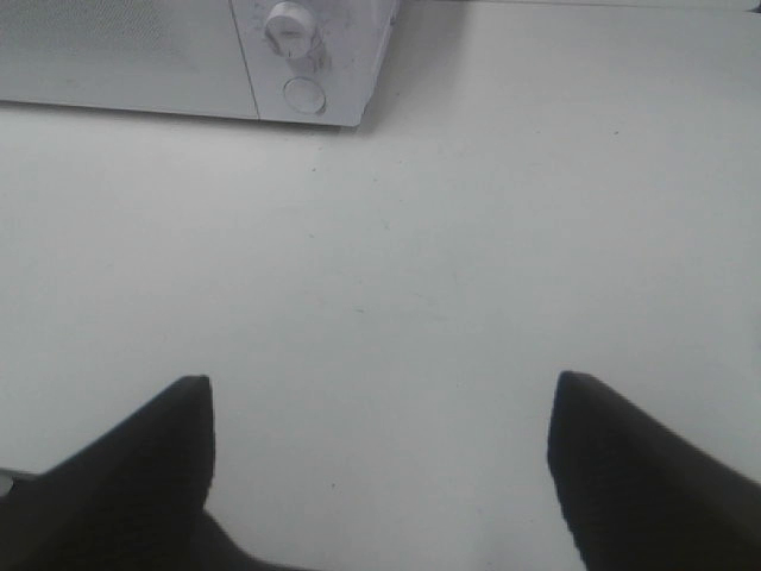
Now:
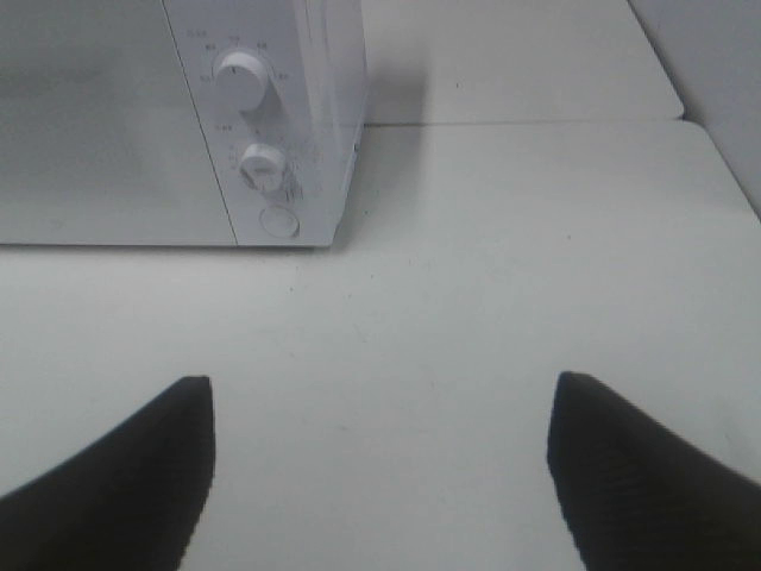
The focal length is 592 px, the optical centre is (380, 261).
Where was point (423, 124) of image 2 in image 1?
[470, 1]
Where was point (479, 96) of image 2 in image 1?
out of view
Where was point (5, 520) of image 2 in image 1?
on the gripper
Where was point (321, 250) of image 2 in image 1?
[348, 130]
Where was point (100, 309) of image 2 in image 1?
[117, 176]
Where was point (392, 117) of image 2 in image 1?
out of view
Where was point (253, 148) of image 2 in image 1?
[281, 6]
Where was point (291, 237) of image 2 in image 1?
[317, 114]
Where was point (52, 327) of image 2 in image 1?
[68, 190]
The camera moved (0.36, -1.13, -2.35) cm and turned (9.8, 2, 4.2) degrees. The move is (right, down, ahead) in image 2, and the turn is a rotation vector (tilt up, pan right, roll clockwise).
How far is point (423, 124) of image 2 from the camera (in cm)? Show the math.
Match in image 1: (470, 1)
Lens distortion: small
With the camera's turn undone = (470, 1) rotated by (-9.8, -2, -4.2) degrees = (430, 110)
Shift in y = 110 - 124 = -14 px
Pixels from centre = 110 - 261 = -151 px
Depth = (focal length * move down - pixels from centre * move ahead) / shift = (592 * (-1.13) - (-151) * (-2.35)) / (-14) = (-668.96 - 354.85) / (-14) = -1023.81 / (-14) = 73.1 cm
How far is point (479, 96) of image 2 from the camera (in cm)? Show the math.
Match in image 1: out of view, so can't triangulate
Estimated depth ≈ 76.3 cm
